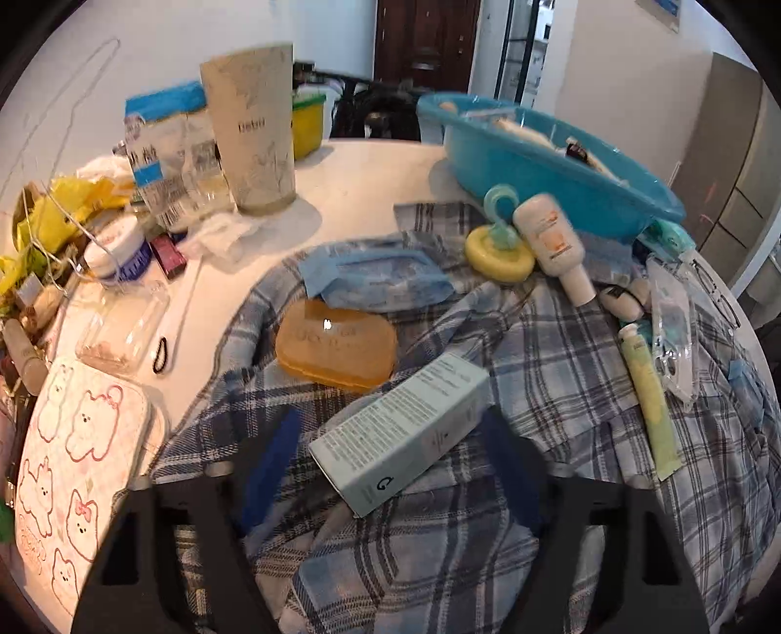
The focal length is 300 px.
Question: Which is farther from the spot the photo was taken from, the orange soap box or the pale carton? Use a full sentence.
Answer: Checking the orange soap box against the pale carton, the farther from the camera turns out to be the orange soap box.

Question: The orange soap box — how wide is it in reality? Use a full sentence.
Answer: The breadth of the orange soap box is about 1.6 inches.

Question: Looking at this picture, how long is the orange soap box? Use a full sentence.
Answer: From one end to the other, the orange soap box is roughly 2.4 inches.

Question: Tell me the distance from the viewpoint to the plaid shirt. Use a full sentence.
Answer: From the lens, the plaid shirt is about 3.9 inches away.

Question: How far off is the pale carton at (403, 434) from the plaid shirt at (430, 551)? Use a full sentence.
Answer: The plaid shirt and the pale carton are 2.3 inches apart.

